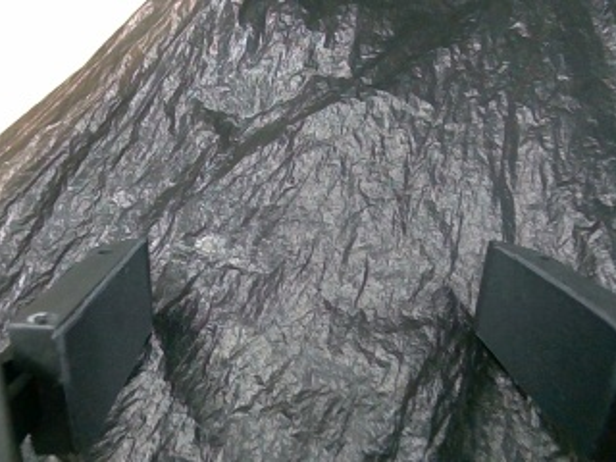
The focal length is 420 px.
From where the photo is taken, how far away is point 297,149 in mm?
130

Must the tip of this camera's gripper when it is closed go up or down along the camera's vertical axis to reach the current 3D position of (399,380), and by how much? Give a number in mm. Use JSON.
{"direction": "down", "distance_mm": 29}

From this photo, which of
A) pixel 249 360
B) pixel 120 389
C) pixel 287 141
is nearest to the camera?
pixel 120 389

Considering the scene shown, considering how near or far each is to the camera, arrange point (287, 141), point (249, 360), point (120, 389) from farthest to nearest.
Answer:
1. point (287, 141)
2. point (249, 360)
3. point (120, 389)

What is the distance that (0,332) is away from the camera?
0.275 ft

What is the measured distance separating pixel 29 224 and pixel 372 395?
10.1 centimetres

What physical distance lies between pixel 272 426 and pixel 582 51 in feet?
0.548

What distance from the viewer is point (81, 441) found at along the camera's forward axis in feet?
0.204

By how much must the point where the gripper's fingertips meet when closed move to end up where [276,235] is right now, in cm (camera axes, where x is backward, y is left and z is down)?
(-0.5, 0.8, -0.5)

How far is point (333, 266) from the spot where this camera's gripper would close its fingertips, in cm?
0.8

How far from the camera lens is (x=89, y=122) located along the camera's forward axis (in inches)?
4.95

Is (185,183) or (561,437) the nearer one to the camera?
(561,437)

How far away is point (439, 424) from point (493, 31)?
0.478ft

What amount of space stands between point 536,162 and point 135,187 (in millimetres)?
121

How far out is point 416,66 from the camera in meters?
0.151

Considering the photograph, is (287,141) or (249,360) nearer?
(249,360)

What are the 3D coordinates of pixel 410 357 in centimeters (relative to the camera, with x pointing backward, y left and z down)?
(-10.4, -2.5, 3.1)

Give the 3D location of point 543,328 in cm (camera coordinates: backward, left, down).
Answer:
(-7.4, -4.0, 1.6)

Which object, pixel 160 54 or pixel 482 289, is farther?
pixel 160 54

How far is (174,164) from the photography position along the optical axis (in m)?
0.124

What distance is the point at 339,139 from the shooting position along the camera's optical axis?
13.3 centimetres

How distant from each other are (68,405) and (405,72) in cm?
14.0

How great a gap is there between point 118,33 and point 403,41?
10.5 centimetres

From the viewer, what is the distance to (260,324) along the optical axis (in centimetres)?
10.7

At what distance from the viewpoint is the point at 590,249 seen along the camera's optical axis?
4.33 inches

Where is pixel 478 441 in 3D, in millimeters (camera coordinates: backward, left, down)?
(-80, -31, 39)

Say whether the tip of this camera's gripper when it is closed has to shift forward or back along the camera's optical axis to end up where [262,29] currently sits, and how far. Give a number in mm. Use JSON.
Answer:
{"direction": "forward", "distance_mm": 39}
